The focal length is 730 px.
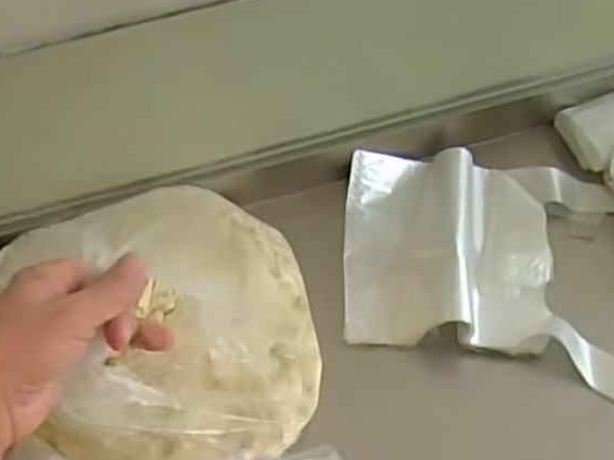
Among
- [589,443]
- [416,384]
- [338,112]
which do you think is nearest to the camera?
[589,443]

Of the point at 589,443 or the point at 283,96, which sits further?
the point at 283,96

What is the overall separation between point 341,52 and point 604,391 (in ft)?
1.513

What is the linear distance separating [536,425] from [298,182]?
0.330 metres

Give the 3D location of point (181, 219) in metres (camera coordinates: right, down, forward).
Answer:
(-0.105, -0.009, 0.607)

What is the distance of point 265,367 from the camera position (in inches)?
22.80

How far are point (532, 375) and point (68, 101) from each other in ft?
1.835

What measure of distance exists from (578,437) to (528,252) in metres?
0.168

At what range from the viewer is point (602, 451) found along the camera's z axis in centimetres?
58.0

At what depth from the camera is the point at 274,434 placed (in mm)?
557

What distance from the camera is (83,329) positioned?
14.93 inches

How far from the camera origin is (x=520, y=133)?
0.791 metres

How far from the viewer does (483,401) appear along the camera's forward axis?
0.641 meters

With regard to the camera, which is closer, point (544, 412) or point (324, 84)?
point (544, 412)

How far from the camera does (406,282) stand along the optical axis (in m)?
0.645

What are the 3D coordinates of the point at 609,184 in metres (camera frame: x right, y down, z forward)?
(0.295, -0.044, 0.711)

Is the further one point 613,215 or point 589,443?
point 613,215

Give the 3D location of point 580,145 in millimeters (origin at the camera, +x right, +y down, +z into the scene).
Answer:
(272, -84, 724)

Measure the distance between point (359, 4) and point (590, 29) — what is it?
24.8 centimetres

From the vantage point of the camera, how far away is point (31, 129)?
80.0 cm

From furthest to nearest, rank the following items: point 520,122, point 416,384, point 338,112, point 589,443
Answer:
point 338,112, point 520,122, point 416,384, point 589,443

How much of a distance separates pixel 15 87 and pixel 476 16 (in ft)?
1.654

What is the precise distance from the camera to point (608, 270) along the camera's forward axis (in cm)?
70.4
